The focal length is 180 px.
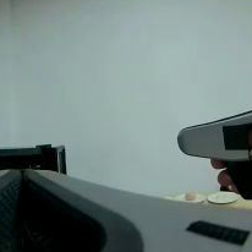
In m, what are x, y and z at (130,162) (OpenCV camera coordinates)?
(0.039, 0.283, 1.597)

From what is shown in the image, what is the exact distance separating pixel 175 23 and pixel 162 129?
3.084 ft

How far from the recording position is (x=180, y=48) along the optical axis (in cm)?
168.0

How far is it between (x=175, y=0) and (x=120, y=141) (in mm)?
1412

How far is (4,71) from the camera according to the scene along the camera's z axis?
1444 mm

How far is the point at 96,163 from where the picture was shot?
1.573m

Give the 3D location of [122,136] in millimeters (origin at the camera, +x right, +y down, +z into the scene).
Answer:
(-24, 83, 1601)

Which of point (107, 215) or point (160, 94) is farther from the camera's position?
point (160, 94)

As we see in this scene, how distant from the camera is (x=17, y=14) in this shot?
1.515 m

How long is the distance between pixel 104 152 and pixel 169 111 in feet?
1.995

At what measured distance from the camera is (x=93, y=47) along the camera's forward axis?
1.599 meters

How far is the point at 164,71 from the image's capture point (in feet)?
5.435

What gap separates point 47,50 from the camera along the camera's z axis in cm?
154.8

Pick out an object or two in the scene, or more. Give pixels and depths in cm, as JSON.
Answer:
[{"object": "fridge", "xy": [16, 159], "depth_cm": 85.5}]

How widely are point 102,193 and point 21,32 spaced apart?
1.994 m

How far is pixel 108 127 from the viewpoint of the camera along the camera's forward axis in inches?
62.65

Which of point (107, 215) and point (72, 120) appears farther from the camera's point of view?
point (72, 120)
